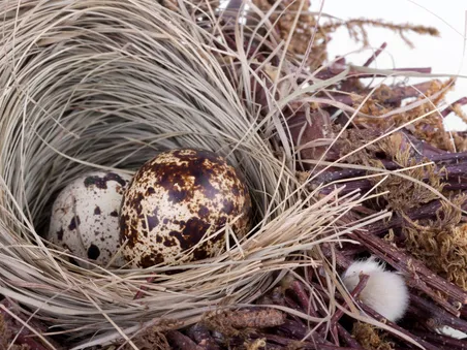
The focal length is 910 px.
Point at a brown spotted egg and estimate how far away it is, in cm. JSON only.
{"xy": [182, 208], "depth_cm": 20.8}
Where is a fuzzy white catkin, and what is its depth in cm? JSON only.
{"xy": [379, 288], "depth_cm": 19.9}
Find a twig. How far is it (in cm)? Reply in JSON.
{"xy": [338, 348], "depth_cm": 18.5}
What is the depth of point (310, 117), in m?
0.225
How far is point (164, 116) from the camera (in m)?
0.245
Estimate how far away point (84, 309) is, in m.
0.199
